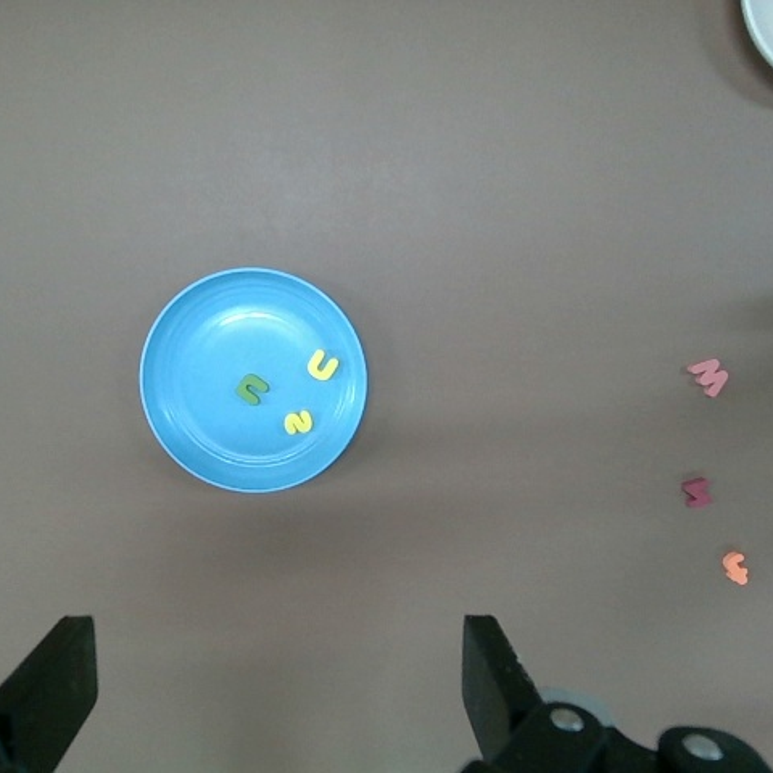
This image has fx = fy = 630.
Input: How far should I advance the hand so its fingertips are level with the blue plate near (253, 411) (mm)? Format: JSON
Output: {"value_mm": 404}
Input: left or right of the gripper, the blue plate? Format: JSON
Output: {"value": "left"}
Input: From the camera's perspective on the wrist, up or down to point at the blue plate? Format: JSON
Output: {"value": "up"}
